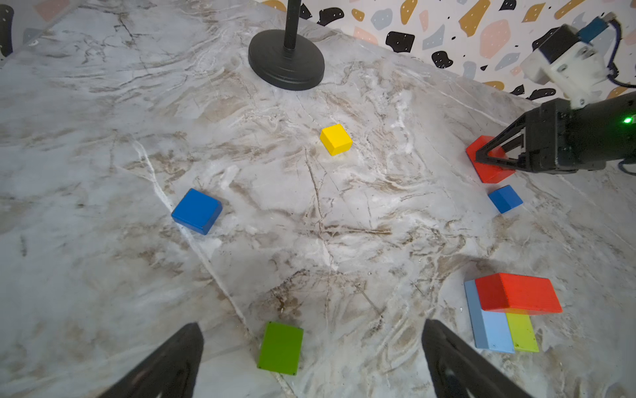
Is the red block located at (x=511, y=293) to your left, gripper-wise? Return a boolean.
False

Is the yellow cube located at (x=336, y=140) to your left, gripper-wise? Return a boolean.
False

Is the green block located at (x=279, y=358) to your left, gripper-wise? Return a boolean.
True

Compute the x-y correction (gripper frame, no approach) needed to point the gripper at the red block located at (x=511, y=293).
0.180 m to the right and 0.066 m down.

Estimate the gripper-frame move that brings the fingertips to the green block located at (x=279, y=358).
0.025 m to the left, 0.080 m down and 0.041 m forward.

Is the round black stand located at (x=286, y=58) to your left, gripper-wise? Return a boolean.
True

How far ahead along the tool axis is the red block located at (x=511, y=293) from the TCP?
About 0.085 m.

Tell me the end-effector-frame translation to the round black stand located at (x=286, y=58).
0.036 m to the left, 0.123 m up and 0.314 m forward.

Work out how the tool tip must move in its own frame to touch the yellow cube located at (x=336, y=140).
0.031 m to the right, 0.034 m up and 0.223 m forward.

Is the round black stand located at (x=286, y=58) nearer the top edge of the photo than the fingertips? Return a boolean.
True.

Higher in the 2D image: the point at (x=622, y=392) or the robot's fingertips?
The robot's fingertips.

